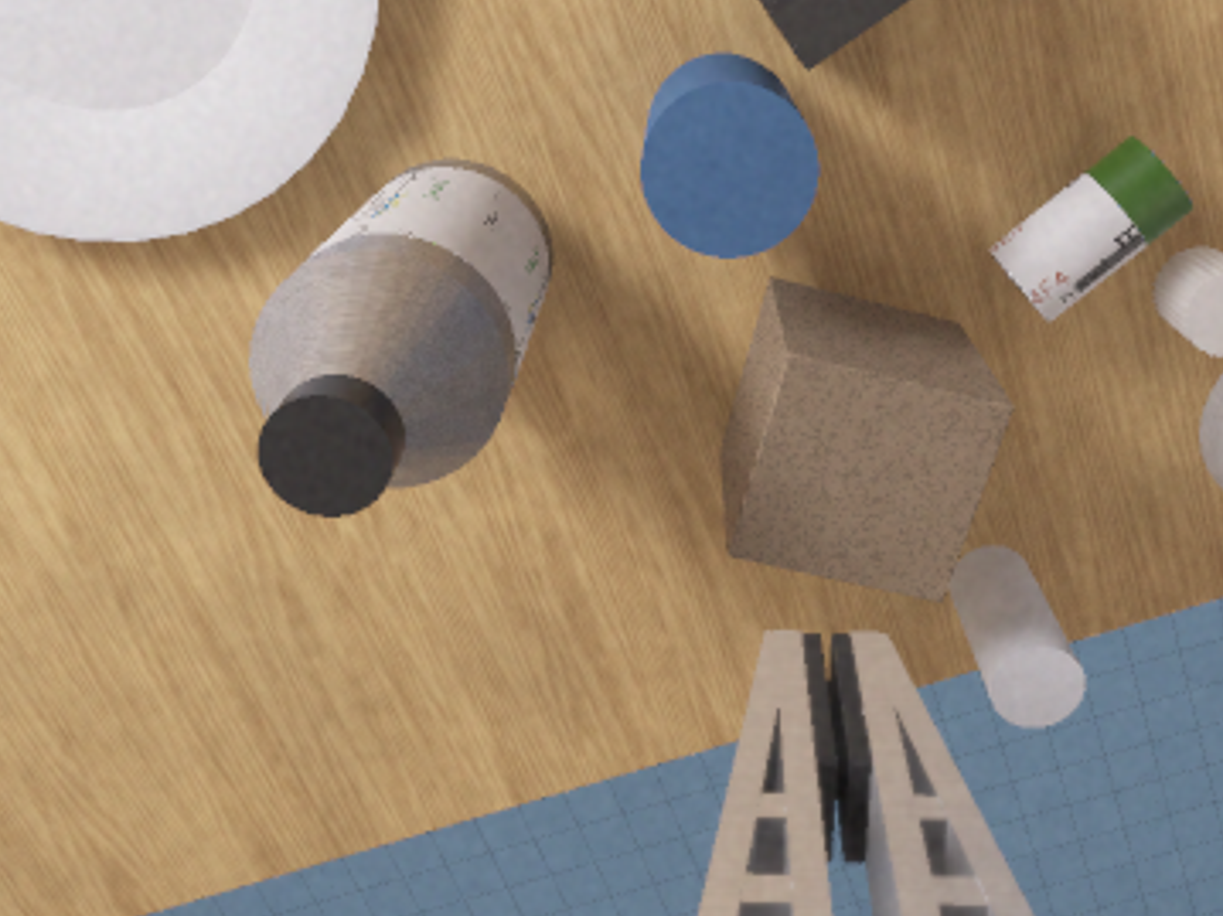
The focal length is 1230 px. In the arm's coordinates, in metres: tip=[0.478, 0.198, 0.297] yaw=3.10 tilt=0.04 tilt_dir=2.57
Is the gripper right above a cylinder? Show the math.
Cylinder: at (727, 158)
Spot straight below the gripper: (728, 153)
Offset right in the image: about 0.000 m
Offset up in the image: about -0.001 m
Image right, in the arm's axes = (cos(yaw), sin(yaw)) = (cos(3.10), sin(3.10)) = (-0.999, 0.042)
Image up, in the arm's axes = (-sin(yaw), cos(yaw)) = (-0.042, -0.999)
Move = offset right * image right + offset up * image up = 0.000 * (-0.999, 0.042) + (-0.001) * (-0.042, -0.999) = (0.000, 0.001) m
New position = tip + move = (0.478, 0.198) + (0.000, 0.001) = (0.478, 0.199) m
Length of the move = sqrt(0.000^2 + 0.001^2) = 0.001 m
Lined up (within 0.02 m)? 0.001 < 0.02, so yes
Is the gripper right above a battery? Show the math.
Battery: at (1091, 226)
Spot straight below the gripper: (728, 153)
Offset right in the image: about 0.122 m
Offset up in the image: about -0.030 m
Image right, in the arm's axes = (cos(yaw), sin(yaw)) = (cos(3.10), sin(3.10)) = (-0.999, 0.042)
Image up, in the arm's axes = (-sin(yaw), cos(yaw)) = (-0.042, -0.999)
Move = offset right * image right + offset up * image up = 0.122 * (-0.999, 0.042) + (-0.030) * (-0.042, -0.999) = (-0.121, 0.035) m
New position = tip + move = (0.478, 0.198) + (-0.121, 0.035) = (0.357, 0.233) m
Length of the move = sqrt((-0.121)^2 + 0.035^2) = 0.126 m
Lined up (within 0.02 m)? 0.126 >= 0.02, so no
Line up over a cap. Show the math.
Cap: at (1214, 301)
Spot straight below the gripper: (728, 153)
Offset right in the image: about 0.168 m
Offset up in the image: about -0.056 m
Image right, in the arm's axes = (cos(yaw), sin(yaw)) = (cos(3.10), sin(3.10)) = (-0.999, 0.042)
Image up, in the arm's axes = (-sin(yaw), cos(yaw)) = (-0.042, -0.999)
Move = offset right * image right + offset up * image up = 0.168 * (-0.999, 0.042) + (-0.056) * (-0.042, -0.999) = (-0.165, 0.063) m
New position = tip + move = (0.478, 0.198) + (-0.165, 0.063) = (0.313, 0.261) m
Length of the move = sqrt((-0.165)^2 + 0.063^2) = 0.177 m
Lined up already (within 0.02 m)? 0.177 >= 0.02, so no
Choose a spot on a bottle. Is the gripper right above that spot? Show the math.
Bottle: at (400, 338)
Spot straight below the gripper: (728, 153)
Offset right in the image: about -0.082 m
Offset up in the image: about -0.032 m
Image right, in the arm's axes = (cos(yaw), sin(yaw)) = (cos(3.10), sin(3.10)) = (-0.999, 0.042)
Image up, in the arm's axes = (-sin(yaw), cos(yaw)) = (-0.042, -0.999)
Move = offset right * image right + offset up * image up = -0.082 * (-0.999, 0.042) + (-0.032) * (-0.042, -0.999) = (0.083, 0.029) m
New position = tip + move = (0.478, 0.198) + (0.083, 0.029) = (0.561, 0.227) m
Length of the move = sqrt(0.083^2 + 0.029^2) = 0.088 m
Lined up (within 0.02 m)? 0.088 >= 0.02, so no
